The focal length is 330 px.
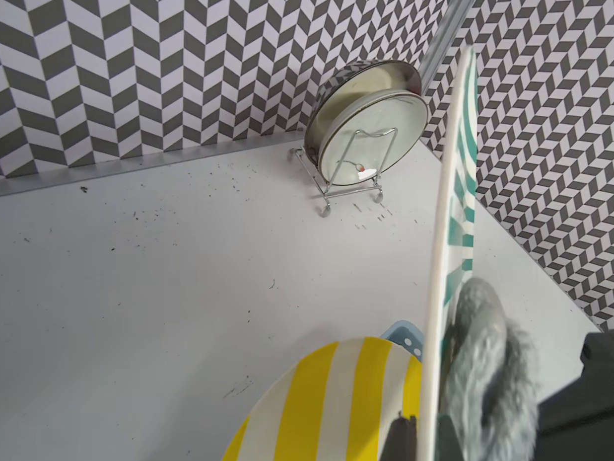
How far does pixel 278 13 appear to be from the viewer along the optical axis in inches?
17.70

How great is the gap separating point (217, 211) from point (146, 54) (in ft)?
0.571

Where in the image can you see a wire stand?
[350, 186]

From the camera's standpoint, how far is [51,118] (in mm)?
417

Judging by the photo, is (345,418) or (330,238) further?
(330,238)

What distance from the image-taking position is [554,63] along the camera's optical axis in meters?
0.515

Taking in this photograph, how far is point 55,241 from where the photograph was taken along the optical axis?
1.355ft

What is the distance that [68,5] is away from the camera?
1.164 ft

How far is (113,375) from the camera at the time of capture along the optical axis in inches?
13.73

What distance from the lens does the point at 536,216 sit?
2.034 feet

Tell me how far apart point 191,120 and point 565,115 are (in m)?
0.622

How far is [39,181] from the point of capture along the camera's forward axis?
44.7 cm

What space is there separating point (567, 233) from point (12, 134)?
32.50 inches

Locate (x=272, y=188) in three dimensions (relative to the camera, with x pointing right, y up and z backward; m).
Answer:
(-0.043, 0.058, -0.539)

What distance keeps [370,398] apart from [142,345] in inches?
8.77

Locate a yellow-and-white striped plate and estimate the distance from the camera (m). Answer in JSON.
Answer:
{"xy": [316, 425], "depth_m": 0.259}

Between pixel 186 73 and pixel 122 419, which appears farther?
pixel 186 73

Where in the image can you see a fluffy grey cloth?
(486, 358)

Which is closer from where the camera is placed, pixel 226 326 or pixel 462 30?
pixel 226 326

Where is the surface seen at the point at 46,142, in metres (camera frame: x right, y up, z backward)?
(-0.254, 0.084, -0.432)
